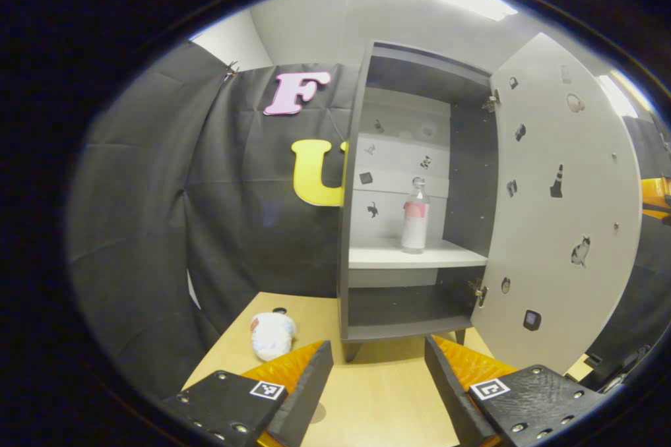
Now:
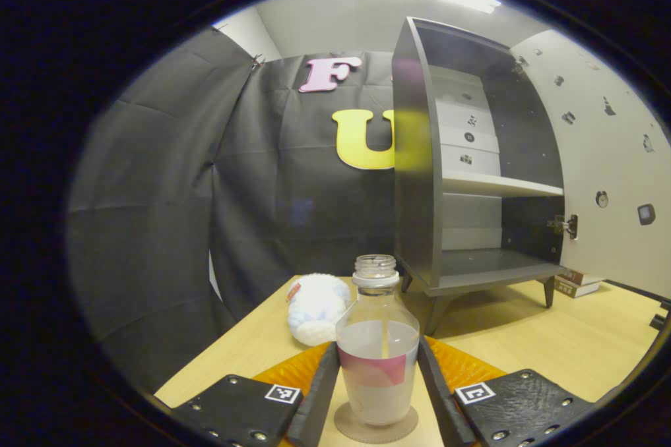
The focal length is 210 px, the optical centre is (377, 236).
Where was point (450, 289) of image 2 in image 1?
[358, 340]
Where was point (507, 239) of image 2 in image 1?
[440, 281]
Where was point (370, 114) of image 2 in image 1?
[328, 145]
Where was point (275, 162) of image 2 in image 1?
[239, 193]
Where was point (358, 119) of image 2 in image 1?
[316, 150]
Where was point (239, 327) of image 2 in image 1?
[220, 345]
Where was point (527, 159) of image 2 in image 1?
[468, 216]
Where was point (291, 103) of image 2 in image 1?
[255, 128]
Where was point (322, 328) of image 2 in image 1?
[274, 353]
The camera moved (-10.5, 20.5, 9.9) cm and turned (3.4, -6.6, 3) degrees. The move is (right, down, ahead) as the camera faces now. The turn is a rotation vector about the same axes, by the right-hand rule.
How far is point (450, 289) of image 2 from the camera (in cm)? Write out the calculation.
Match in image 1: (358, 340)
Lens distortion: too large to triangulate
Depth ≈ 32.9 cm
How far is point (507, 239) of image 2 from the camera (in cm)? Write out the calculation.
Match in image 1: (440, 281)
Lens distortion: too large to triangulate
Depth ≈ 61.7 cm
